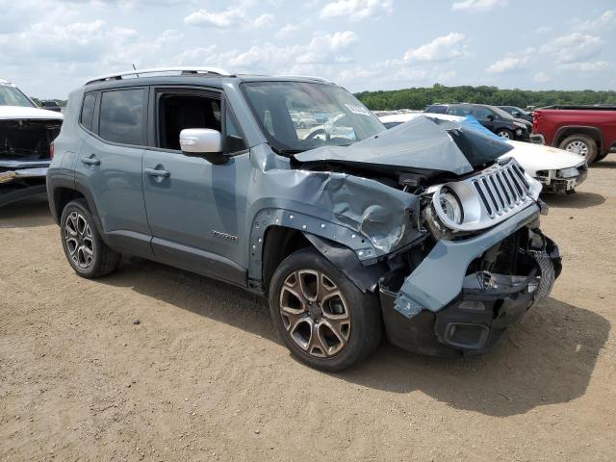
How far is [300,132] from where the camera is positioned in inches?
160

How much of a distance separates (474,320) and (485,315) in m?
0.07

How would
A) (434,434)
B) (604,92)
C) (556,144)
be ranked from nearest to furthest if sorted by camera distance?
(434,434)
(556,144)
(604,92)

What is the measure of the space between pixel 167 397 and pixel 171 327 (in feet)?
3.48

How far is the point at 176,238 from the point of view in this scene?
4.40 metres

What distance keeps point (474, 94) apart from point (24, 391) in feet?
155

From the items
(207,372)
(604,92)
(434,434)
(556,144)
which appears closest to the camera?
(434,434)

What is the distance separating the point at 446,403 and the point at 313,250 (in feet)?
4.10

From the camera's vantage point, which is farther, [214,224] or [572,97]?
[572,97]

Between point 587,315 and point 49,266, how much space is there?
546 cm

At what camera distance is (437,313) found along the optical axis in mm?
3070

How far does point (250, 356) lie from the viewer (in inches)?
152

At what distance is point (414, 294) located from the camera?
3072 mm

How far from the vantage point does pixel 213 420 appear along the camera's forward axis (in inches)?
124

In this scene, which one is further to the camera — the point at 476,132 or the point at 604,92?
the point at 604,92

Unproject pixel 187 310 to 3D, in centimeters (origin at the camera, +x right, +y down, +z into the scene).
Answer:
(-106, 70, 472)

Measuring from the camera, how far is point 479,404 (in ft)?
10.6

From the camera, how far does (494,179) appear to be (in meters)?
3.51

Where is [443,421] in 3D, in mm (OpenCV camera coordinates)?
(781, 1097, 3094)

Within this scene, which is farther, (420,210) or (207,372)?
(207,372)

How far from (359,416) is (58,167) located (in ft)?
13.2

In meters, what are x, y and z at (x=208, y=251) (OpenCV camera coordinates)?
(-0.78, 0.16, 4.18)

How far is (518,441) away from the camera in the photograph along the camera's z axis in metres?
2.89
